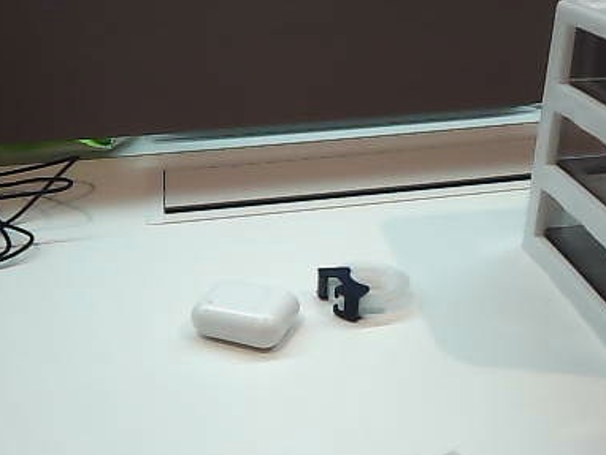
Q1. please estimate depth for point [16, 192]
Give it in cm. Tell me briefly.
A1. Approximately 59.5 cm.

Q2. Which lies at the greater depth: point [365, 244] or point [559, 430]? Answer in a sentence.
A2. Point [365, 244] is further away.

Q3. Any idea how far point [559, 430] is from point [16, 192] in cm? Answer in a sentence.
A3. That's roughly 45.9 cm.

